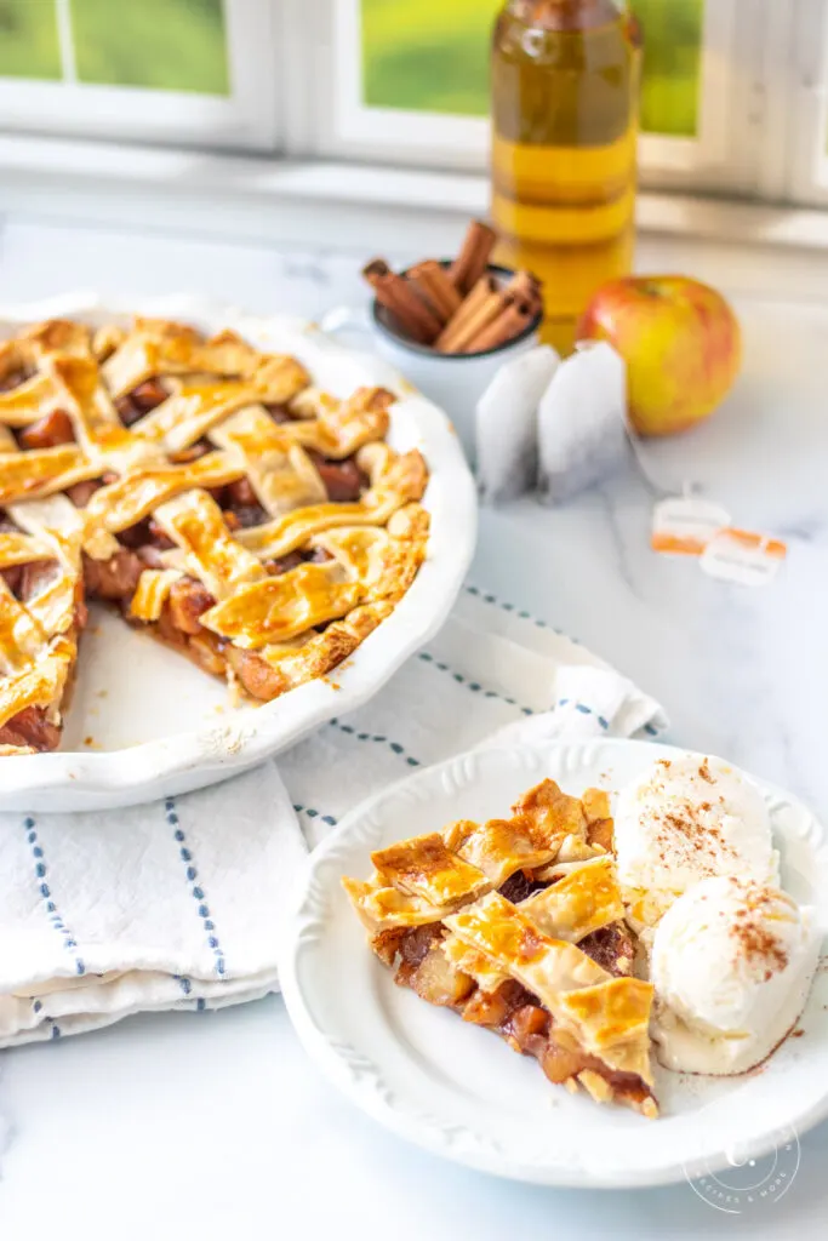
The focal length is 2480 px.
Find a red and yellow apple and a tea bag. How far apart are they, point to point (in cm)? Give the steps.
Red and yellow apple: pixel (668, 347), depth ≈ 104.3 cm
Tea bag: pixel (582, 422), depth ≈ 102.4 cm
Difference in the image plane ≈ 5.0 cm
Depth difference = 104.3 − 102.4 = 1.9 cm
Straight-line distance = √(difference in the image plane² + depth difference²) = √(5.0² + 1.9²) = 5.3 cm
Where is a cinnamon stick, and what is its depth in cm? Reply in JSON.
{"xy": [403, 303], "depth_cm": 105.6}
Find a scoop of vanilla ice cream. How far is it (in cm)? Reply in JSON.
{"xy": [691, 827], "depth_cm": 82.1}
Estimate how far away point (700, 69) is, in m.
1.15
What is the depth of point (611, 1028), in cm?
77.6
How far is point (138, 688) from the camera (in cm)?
95.1
